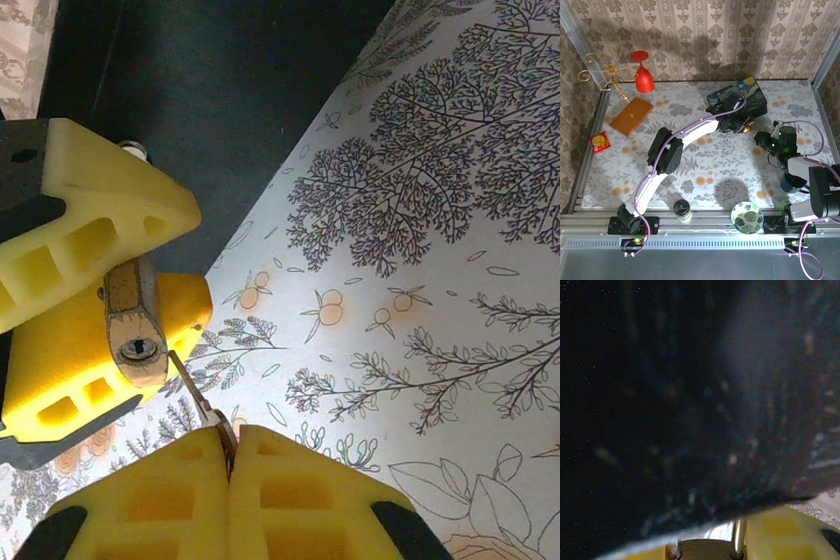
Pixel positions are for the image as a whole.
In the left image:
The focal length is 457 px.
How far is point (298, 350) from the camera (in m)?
0.19
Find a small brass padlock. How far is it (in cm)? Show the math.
Location: (134, 333)
Opposite edges: (106, 328), (159, 320)
Span in pixels = sqrt((159 - 106)**2 + (328 - 320)**2) = 54 px
Real span ~ 1.1 cm
Depth = focal length * real span / span in pixels = 457 * 1.1 / 54 = 9.3 cm
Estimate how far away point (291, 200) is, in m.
0.22
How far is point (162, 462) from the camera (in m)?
0.08
